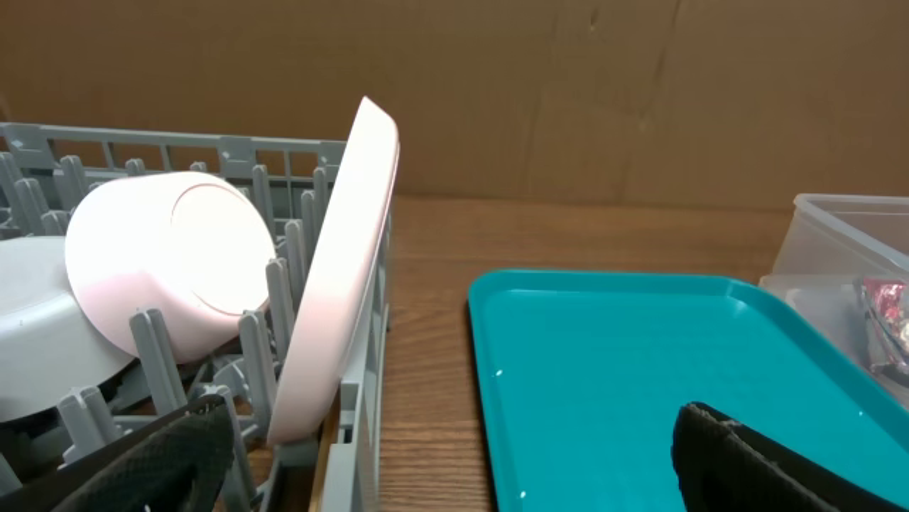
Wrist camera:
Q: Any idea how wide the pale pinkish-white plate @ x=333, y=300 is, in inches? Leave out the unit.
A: 0.8
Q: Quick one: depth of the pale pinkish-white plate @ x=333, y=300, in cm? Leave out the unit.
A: 17.1
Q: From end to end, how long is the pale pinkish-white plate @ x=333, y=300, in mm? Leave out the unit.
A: 147
